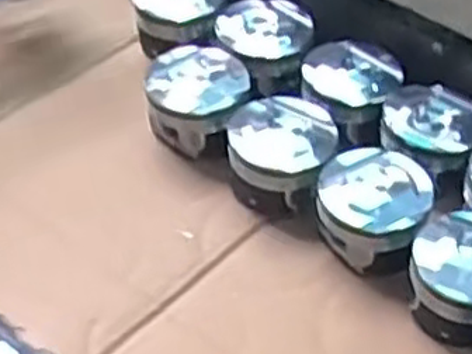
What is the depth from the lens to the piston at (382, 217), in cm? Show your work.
Opposite edges: (375, 147), (375, 273)
Actual size across the view ≈ 9.6 cm
Apparent size = 273 − 147 = 126 px
Focal length ≈ 870 px
Distance from the camera = focal length × actual size / apparent size = 870 × 9.6 / 126 = 66.3 cm
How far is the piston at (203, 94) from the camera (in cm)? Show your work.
Opposite edges: (195, 44), (195, 159)
Actual size across the view ≈ 9.4 cm
Apparent size = 159 − 44 = 115 px
Distance from the camera = focal length × actual size / apparent size = 870 × 9.4 / 115 = 71.1 cm
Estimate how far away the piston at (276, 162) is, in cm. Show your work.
Opposite edges: (281, 95), (281, 215)
Actual size across the view ≈ 9.4 cm
Apparent size = 215 − 95 = 120 px
Distance from the camera = focal length × actual size / apparent size = 870 × 9.4 / 120 = 68.2 cm
